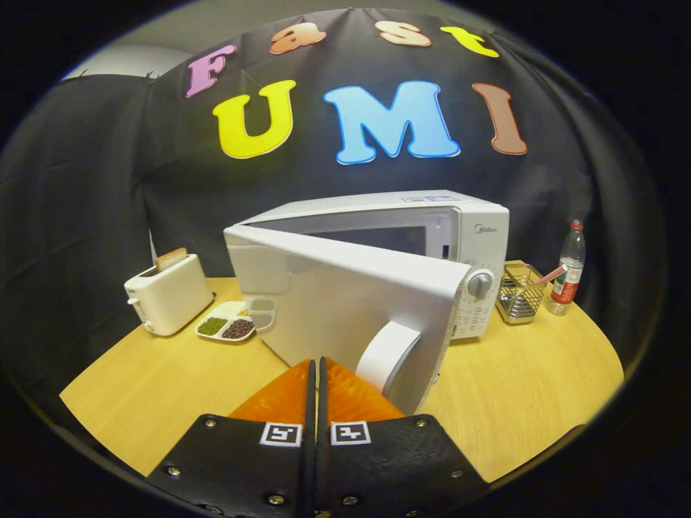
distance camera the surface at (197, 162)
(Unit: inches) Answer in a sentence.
Seen from the camera, the surface at (197, 162) lies at a depth of 25.0 inches.

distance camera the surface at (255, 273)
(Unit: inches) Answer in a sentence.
Seen from the camera, the surface at (255, 273) lies at a depth of 10.5 inches.

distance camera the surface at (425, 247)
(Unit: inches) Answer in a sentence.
Seen from the camera, the surface at (425, 247) lies at a depth of 11.5 inches.

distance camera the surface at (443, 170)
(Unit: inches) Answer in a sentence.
Seen from the camera, the surface at (443, 170) lies at a depth of 22.7 inches.

